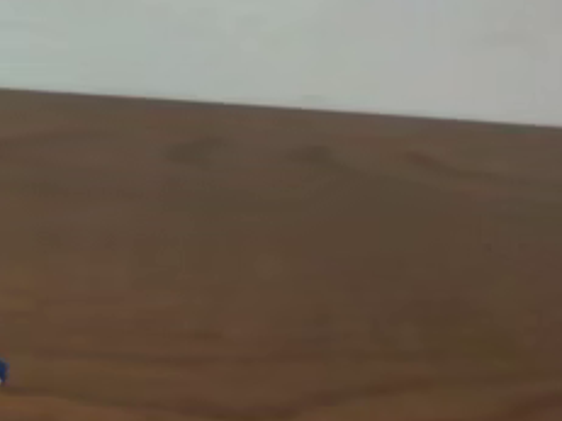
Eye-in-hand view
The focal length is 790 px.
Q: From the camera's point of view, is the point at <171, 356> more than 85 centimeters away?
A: no
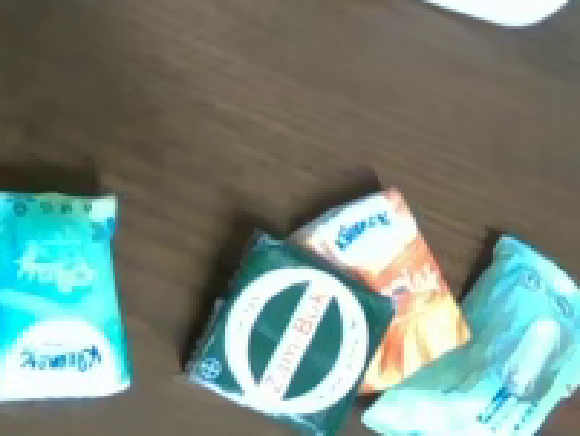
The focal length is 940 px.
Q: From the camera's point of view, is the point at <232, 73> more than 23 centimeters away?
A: yes
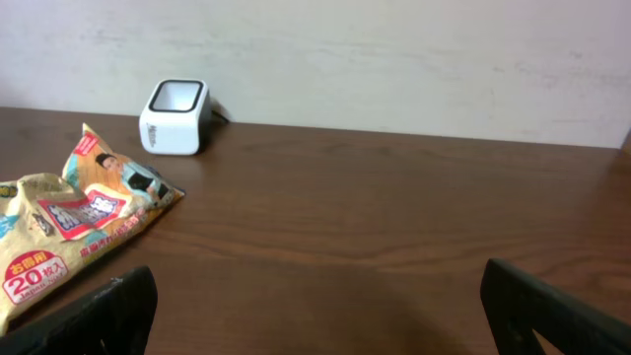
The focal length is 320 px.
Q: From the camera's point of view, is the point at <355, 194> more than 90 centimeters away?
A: no
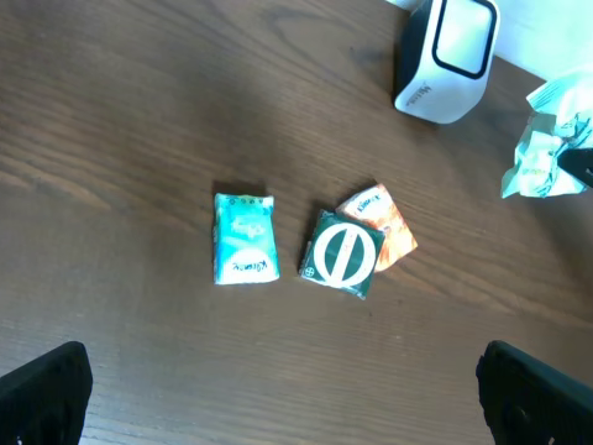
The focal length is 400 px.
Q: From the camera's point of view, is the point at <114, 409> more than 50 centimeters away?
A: no
